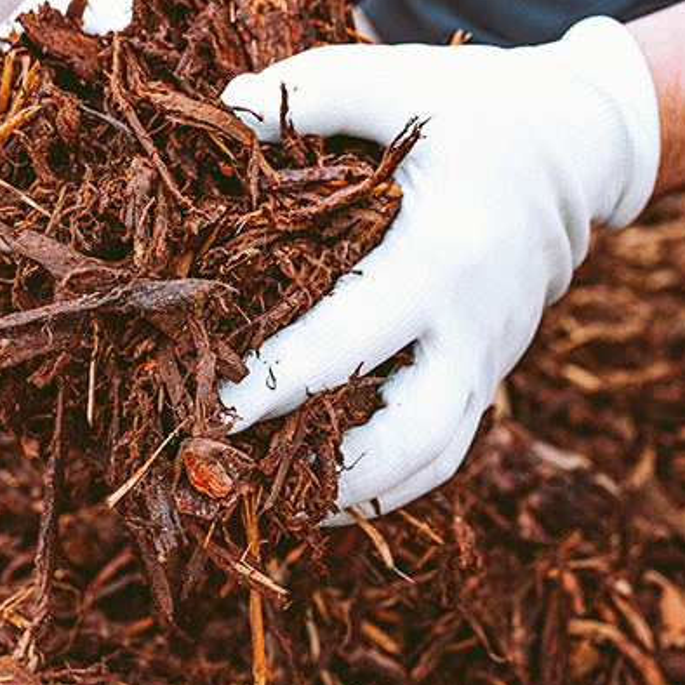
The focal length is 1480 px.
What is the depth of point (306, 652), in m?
0.576
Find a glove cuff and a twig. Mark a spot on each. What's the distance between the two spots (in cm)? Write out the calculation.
Glove cuff: at (611, 120), depth ≈ 54.4 cm
Twig: at (49, 513), depth ≈ 49.4 cm
Difference across the image ≈ 24.5 cm
Depth difference = 54.4 - 49.4 = 5.0 cm
Straight-line distance = √(difference across the image² + depth difference²) = √(24.5² + 5.0²) = 25.0 cm
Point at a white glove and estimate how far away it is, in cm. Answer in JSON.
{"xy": [454, 230], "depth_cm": 50.6}
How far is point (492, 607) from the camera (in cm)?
60.1
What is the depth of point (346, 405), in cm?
49.7
